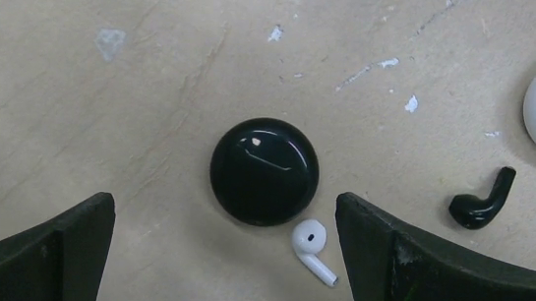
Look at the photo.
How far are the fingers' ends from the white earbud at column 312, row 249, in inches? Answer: The gap is 2.0 in.
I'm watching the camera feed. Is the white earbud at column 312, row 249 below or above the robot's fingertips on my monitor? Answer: The white earbud at column 312, row 249 appears below the robot's fingertips in the picture.
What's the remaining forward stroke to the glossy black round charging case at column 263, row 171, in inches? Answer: That'd be 0.8 in.
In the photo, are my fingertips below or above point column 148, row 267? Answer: In the photo, the fingertips are above point column 148, row 267.
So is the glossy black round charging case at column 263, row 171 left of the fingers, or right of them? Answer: Right!
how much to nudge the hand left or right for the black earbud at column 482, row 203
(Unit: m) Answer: 0.110 m to the right or so.
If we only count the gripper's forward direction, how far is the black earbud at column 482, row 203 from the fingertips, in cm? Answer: 0.6 cm more.
